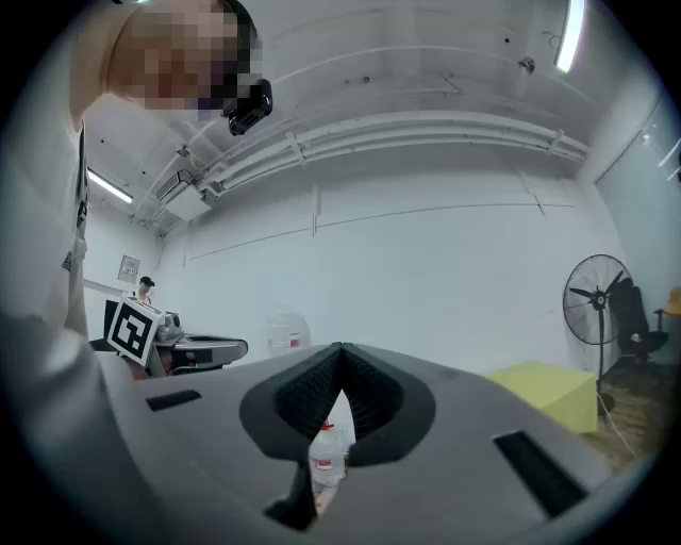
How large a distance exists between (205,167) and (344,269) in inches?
102.72

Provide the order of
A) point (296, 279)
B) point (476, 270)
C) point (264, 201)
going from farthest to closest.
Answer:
1. point (264, 201)
2. point (296, 279)
3. point (476, 270)

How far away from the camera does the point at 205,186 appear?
1743 millimetres

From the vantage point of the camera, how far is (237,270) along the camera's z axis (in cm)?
175.9

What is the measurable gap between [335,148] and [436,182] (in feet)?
3.604

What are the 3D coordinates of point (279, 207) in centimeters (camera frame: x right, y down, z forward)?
(-79.7, -76.5, 188.0)

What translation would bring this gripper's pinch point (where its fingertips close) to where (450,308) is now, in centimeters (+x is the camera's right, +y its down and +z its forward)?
(84.0, 26.0, 98.1)

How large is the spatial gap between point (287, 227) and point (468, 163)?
2252mm

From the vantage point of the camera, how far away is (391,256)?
133.9 centimetres

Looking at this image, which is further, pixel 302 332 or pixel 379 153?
pixel 379 153

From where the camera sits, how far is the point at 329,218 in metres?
1.621

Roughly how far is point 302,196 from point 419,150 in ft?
5.136

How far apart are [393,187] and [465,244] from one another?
90.1 centimetres

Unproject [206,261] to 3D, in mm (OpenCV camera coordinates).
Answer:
(-2059, -97, 2018)

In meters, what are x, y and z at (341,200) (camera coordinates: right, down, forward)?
(-0.017, -0.723, 1.659)

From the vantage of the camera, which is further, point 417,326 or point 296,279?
point 296,279

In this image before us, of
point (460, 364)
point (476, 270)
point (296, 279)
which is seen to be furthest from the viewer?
point (296, 279)

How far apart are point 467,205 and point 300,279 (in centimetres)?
177.4

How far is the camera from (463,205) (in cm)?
128.5

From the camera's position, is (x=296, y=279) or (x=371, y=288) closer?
(x=371, y=288)

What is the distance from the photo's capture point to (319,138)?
1331 millimetres

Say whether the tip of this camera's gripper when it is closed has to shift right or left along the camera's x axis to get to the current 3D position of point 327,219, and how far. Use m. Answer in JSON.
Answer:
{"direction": "left", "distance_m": 0.153}

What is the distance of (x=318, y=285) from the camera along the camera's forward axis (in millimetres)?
1434

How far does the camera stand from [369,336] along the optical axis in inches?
46.93

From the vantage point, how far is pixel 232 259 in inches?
72.80

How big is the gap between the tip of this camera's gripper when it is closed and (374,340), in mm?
1211

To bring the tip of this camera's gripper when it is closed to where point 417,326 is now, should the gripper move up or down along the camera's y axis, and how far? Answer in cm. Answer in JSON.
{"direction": "down", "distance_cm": 39.3}
